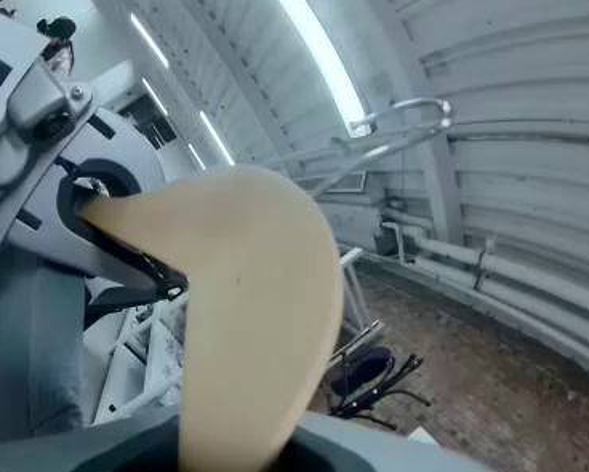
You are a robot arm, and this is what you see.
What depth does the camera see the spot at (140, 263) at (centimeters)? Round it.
13 centimeters
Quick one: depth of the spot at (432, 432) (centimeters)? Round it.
96 centimeters
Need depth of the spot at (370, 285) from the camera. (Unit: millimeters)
2185 millimeters
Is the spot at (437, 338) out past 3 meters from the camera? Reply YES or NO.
NO
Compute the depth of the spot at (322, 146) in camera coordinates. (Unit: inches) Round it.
106 inches
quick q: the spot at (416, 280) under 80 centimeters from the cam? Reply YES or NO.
NO
